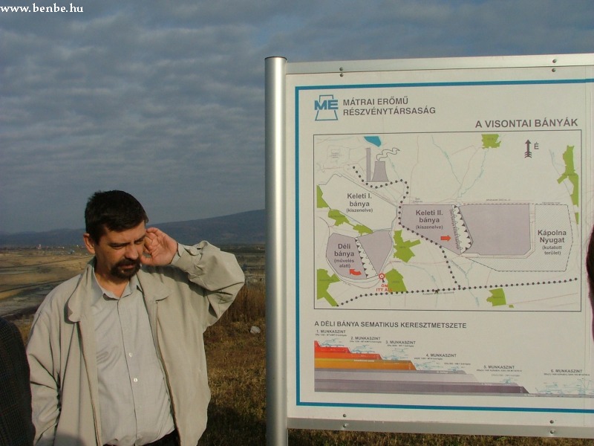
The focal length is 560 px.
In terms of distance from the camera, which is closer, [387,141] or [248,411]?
[387,141]

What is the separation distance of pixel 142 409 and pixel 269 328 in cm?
89

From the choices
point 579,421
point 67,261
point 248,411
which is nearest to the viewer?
point 579,421

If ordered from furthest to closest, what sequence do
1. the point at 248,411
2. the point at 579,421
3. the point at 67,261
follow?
the point at 67,261 → the point at 248,411 → the point at 579,421

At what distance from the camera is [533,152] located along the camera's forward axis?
293cm

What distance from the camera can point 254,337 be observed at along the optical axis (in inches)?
392

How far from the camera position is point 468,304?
2936 millimetres

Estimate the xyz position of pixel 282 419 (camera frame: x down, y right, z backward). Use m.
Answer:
(1.06, -0.08, -3.04)

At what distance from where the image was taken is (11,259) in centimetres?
1527

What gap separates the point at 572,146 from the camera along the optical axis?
2916 millimetres

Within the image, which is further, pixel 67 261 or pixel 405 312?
pixel 67 261

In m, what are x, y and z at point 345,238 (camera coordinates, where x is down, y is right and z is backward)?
(0.09, 0.26, -3.01)

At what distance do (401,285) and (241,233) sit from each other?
18593mm

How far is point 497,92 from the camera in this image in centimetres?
295

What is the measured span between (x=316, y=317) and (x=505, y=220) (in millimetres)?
1118

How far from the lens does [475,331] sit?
2.94 metres

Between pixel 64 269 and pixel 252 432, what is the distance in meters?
7.25

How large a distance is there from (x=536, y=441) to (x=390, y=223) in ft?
11.8

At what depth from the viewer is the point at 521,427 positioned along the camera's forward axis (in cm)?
293

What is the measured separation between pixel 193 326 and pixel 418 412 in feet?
4.69

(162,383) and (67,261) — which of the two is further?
(67,261)

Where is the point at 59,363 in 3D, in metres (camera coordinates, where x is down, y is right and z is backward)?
(0.77, -1.30, -3.08)

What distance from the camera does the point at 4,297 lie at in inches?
533
